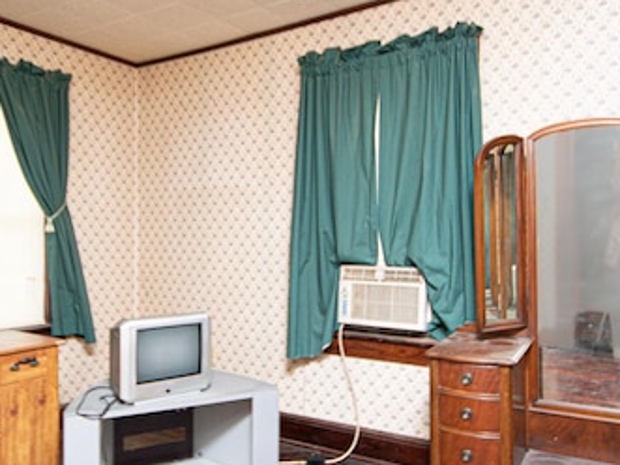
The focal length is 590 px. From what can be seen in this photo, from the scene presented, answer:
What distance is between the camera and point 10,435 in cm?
284

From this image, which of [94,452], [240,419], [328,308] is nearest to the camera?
[94,452]

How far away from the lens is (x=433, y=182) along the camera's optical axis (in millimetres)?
3382

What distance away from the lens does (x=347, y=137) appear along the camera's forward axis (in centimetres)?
364

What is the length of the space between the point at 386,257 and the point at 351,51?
1261mm

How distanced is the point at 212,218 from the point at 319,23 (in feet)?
5.07

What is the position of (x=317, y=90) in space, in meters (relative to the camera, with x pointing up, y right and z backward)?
(0.90, 0.04, -3.73)

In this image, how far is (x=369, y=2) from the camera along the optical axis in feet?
11.7

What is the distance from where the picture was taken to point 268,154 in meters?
4.03

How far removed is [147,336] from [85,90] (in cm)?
218

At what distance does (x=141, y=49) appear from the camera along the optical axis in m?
4.24

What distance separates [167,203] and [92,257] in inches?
27.3

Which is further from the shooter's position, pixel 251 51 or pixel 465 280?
pixel 251 51

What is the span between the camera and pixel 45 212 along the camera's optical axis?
376 centimetres

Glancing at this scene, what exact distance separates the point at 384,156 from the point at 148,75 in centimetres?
214

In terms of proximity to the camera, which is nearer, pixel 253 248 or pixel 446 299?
pixel 446 299

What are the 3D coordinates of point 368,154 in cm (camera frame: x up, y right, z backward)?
(47, 33, -359)

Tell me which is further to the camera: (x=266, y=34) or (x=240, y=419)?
(x=266, y=34)

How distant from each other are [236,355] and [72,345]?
1143 millimetres

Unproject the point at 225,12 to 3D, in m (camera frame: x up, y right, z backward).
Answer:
(1.38, -0.53, -3.59)

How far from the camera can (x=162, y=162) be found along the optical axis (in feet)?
14.7

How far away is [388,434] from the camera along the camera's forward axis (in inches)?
141

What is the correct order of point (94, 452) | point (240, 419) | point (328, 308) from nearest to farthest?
point (94, 452), point (240, 419), point (328, 308)
